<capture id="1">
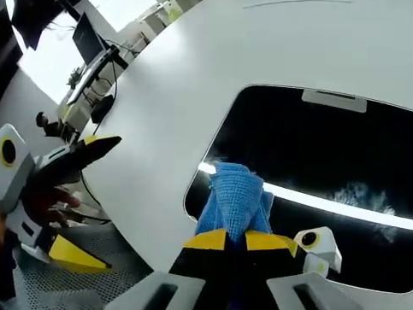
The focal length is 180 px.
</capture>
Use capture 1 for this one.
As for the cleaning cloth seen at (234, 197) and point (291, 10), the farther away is point (291, 10).
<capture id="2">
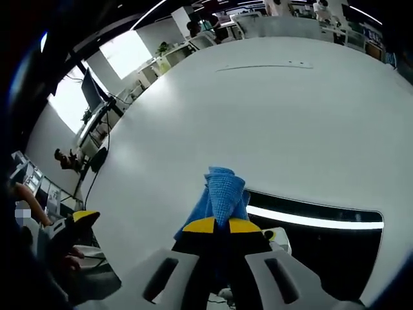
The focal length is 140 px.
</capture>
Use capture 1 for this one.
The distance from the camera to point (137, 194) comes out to twenty-two centimetres.
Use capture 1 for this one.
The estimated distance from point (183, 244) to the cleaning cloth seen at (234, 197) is nine centimetres.
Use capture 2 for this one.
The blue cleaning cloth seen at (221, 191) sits ten centimetres from the camera.
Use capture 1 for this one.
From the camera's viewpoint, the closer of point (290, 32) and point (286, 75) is point (286, 75).
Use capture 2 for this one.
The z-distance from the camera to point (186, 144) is twenty-two centimetres.
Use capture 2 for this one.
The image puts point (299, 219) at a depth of ten centimetres.
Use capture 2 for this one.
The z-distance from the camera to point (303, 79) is twenty-one centimetres.
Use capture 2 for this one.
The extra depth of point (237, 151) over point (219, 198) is seven centimetres.
